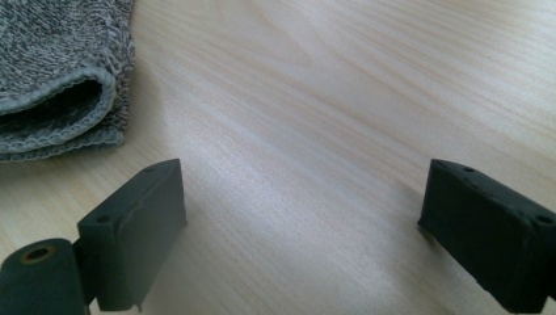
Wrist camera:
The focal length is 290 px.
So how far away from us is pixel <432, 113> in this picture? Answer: I'd say 12.3 cm.
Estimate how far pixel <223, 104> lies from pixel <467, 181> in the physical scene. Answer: Approximately 9.5 cm.
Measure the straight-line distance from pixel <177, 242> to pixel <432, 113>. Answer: They're about 11.5 cm apart.
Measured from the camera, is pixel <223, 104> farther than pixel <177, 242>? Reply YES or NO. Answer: YES
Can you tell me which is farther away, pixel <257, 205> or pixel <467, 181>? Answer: Pixel <257, 205> is further away.
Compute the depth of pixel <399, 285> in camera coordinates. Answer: Estimated at 9.2 cm.
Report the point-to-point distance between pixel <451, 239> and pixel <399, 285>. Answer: That's roughly 2.5 cm.
